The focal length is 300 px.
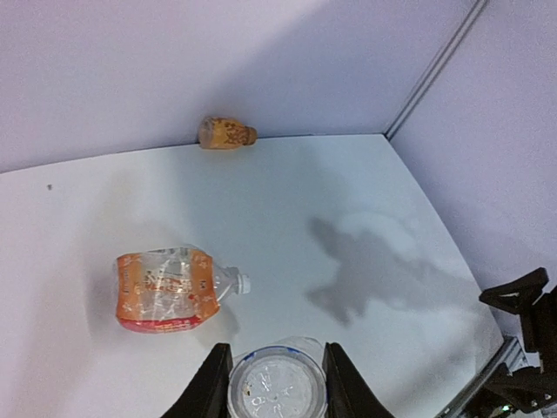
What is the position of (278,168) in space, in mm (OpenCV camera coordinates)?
(4, -77, 636)

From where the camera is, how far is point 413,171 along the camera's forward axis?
84.7cm

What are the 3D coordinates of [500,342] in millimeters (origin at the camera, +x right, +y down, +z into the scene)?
(578, 356, 552)

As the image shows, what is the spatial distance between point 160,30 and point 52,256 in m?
0.397

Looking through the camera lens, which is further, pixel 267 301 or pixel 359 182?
pixel 359 182

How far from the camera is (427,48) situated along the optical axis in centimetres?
62.5

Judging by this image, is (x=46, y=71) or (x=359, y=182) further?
(x=359, y=182)

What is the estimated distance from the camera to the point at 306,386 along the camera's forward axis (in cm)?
9.0

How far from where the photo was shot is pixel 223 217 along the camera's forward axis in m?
0.525

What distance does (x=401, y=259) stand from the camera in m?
0.600

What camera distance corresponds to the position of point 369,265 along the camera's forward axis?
56.6 centimetres

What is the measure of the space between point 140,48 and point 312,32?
30.9 cm

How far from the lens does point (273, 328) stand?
43.7cm

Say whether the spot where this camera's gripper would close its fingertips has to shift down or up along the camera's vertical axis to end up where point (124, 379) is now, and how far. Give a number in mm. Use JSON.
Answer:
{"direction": "down", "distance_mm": 189}

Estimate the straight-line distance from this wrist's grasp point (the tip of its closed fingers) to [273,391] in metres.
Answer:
0.013

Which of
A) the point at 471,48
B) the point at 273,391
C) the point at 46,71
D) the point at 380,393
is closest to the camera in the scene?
the point at 273,391

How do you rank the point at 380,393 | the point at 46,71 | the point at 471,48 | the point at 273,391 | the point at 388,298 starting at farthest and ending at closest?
the point at 471,48 → the point at 388,298 → the point at 380,393 → the point at 46,71 → the point at 273,391

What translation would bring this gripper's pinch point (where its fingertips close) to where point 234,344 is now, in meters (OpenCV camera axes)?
(-0.063, 0.156, 0.313)

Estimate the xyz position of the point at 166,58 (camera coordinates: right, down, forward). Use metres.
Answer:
(-0.182, -0.241, 0.428)

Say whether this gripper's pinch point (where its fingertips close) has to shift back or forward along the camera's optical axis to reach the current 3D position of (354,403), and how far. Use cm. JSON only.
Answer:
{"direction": "back", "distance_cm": 3.4}

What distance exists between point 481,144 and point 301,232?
0.532 metres

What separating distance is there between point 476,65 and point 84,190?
93.9 centimetres

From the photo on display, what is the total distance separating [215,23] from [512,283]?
535 mm

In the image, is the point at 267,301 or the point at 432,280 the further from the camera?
the point at 432,280

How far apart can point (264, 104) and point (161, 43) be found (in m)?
0.265

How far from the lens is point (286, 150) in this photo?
2.226ft

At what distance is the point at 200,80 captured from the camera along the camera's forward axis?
49.4 centimetres
